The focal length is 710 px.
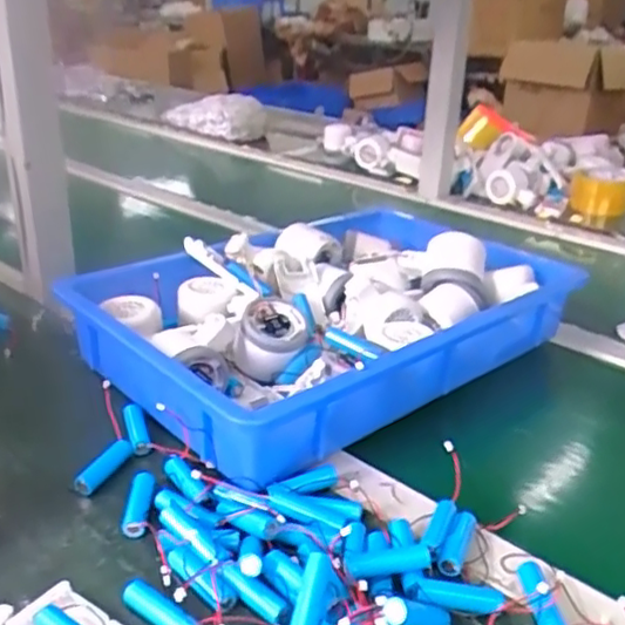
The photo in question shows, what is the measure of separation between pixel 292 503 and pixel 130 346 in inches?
6.50

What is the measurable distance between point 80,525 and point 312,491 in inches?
6.08

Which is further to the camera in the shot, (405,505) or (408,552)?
(405,505)

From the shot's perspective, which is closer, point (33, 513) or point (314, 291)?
point (33, 513)

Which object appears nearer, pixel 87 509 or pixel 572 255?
pixel 87 509

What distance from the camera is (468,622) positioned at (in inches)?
15.60

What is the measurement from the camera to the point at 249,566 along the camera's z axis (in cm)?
39.7

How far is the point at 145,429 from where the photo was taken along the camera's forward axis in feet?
1.887

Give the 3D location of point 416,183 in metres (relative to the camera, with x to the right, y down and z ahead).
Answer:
(0.173, -0.213, 1.180)

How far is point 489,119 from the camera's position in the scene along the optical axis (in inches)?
49.70

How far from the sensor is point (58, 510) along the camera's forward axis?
1.575 feet

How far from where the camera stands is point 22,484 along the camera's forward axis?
0.502 metres

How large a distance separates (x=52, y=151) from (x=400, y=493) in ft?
2.562

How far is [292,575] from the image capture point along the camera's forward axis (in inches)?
16.04

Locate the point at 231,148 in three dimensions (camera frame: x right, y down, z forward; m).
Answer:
(-0.176, -0.356, 1.554)

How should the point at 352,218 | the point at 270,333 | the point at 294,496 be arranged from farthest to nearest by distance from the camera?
1. the point at 352,218
2. the point at 270,333
3. the point at 294,496

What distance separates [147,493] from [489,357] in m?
0.328

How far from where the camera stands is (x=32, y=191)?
1122 millimetres

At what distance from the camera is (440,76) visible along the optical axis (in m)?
1.083

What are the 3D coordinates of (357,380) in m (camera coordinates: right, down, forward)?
(0.031, 0.047, 0.492)

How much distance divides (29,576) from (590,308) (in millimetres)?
1090

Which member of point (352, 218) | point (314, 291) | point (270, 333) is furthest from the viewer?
point (352, 218)

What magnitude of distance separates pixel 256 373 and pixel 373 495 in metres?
0.156
